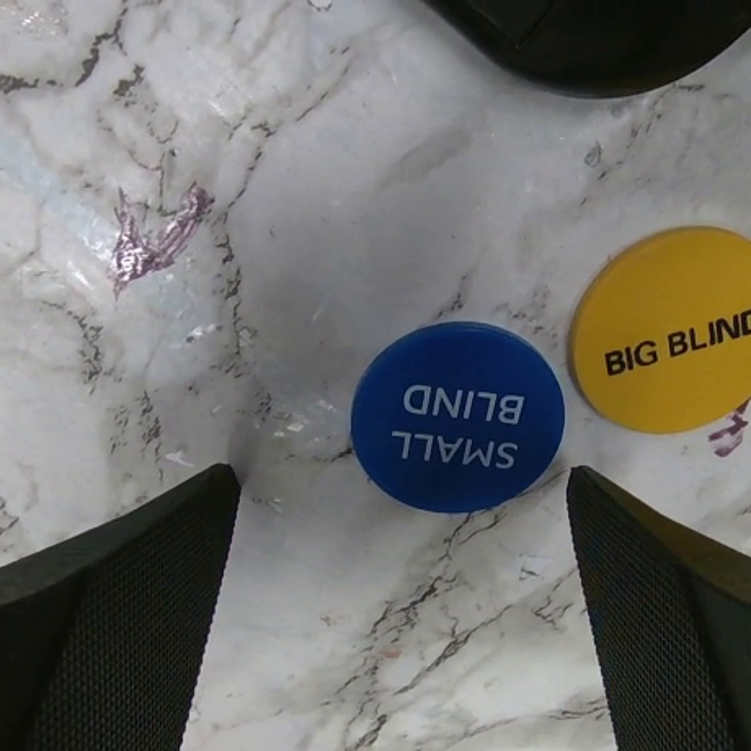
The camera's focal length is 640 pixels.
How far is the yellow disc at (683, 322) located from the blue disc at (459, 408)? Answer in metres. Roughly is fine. 0.05
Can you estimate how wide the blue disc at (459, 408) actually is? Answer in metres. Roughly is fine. 0.05
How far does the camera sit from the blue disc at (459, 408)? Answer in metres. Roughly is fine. 0.14
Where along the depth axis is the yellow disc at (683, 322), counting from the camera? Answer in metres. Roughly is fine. 0.14
